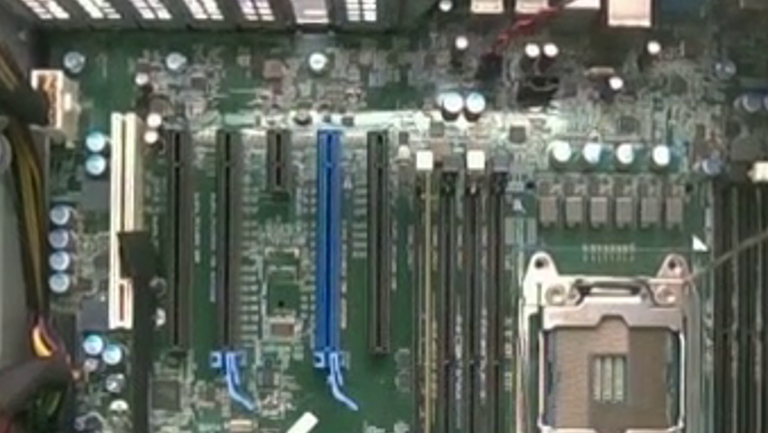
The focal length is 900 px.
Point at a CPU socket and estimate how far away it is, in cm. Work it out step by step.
Location: (610, 363)
Edge pixels: (517, 378), (698, 378)
Size in the image = 698 - 517 = 181 px
Real size ≈ 7.6 cm
Depth = focal length · real size / size in the image = 900 · 7.6 / 181 = 37.8 cm
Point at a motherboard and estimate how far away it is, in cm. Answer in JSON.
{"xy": [485, 286], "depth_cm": 36.7}
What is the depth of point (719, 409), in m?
0.368
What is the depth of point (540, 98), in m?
0.366
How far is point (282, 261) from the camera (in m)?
0.367
